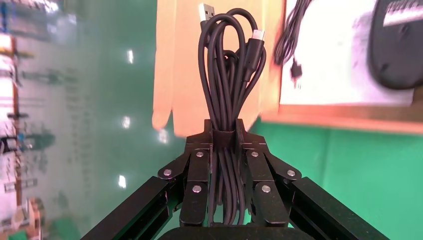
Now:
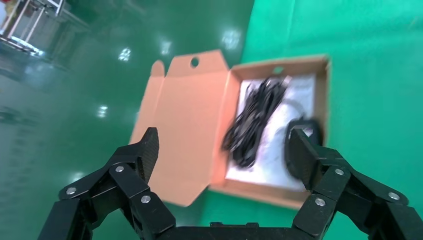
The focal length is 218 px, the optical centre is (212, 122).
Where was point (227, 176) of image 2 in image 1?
[282, 101]
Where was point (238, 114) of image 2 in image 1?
[288, 10]
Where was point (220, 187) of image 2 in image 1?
[274, 115]
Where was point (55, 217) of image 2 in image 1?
on the gripper
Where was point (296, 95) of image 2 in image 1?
out of view
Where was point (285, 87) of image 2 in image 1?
out of view
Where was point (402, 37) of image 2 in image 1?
out of view
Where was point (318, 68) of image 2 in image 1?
out of view
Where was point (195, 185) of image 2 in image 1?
[243, 118]
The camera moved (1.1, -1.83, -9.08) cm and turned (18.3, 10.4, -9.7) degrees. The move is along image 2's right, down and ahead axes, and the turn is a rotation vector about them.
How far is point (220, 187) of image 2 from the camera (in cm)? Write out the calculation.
Same point in image 1: (274, 115)
Lens distortion: small
Without the rotation = (274, 115) rotated by (-18.3, -10.4, 9.7) degrees = (229, 193)
Shift in x = 229 − 220 = 9 px, too small to triangulate
Depth ≈ 39.5 cm
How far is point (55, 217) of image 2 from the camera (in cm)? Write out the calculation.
Same point in image 1: it moves with the camera, so can't triangulate
Depth ≈ 8.0 cm
